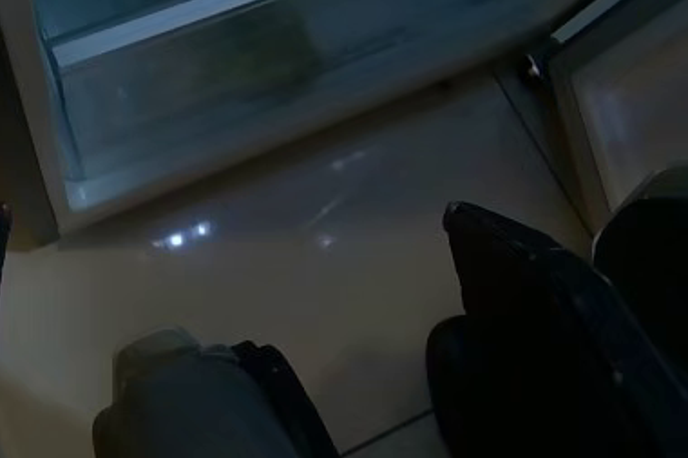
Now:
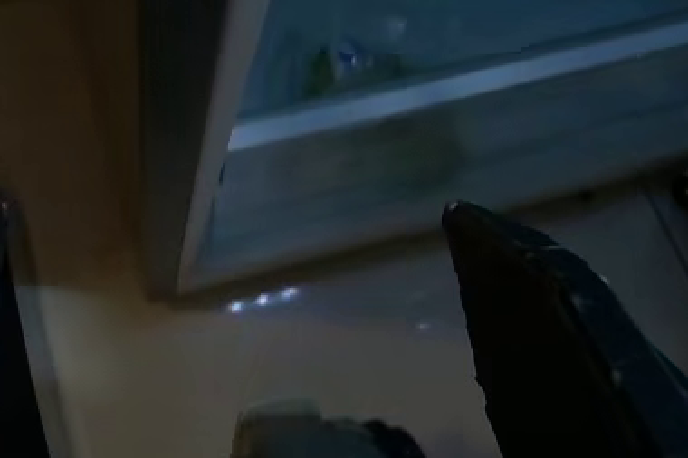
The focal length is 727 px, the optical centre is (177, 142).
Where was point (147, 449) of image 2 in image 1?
[55, 387]
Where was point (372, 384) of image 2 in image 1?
[264, 291]
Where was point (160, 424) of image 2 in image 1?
[65, 361]
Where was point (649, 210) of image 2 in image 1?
[501, 93]
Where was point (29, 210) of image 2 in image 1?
out of view
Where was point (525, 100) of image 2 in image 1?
out of view
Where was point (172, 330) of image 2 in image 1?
[66, 269]
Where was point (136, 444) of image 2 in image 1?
[44, 384]
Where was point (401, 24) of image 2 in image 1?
out of view
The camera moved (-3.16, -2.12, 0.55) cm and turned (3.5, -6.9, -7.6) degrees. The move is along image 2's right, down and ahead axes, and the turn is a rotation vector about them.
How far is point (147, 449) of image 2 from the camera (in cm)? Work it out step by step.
In image 1: (55, 387)
Lens distortion: small
With the camera's turn undone = (55, 387) rotated by (-3.5, 6.9, 7.6) degrees = (107, 420)
Parallax in x = 107 - 147 = -40 px
Pixels from centre = 107 - 177 = -70 px
Depth = (focal length * move right - pixels from centre * move ahead) / parallax = (727 * (-3.16) - (-70) * 0.55) / (-40) = (-2297.32 - (-38.5)) / (-40) = -2258.82 / (-40) = 56.5 cm
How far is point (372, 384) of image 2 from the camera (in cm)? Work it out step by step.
In image 1: (264, 291)
Lens distortion: small
With the camera's turn undone = (264, 291) rotated by (-3.5, 6.9, 7.6) degrees = (332, 358)
Parallax in x = 332 - 372 = -40 px
Pixels from centre = 332 - 177 = 155 px
Depth = (focal length * move right - pixels from centre * move ahead) / parallax = (727 * (-3.16) - 155 * 0.55) / (-40) = (-2297.32 - 85.25) / (-40) = -2382.57 / (-40) = 59.6 cm
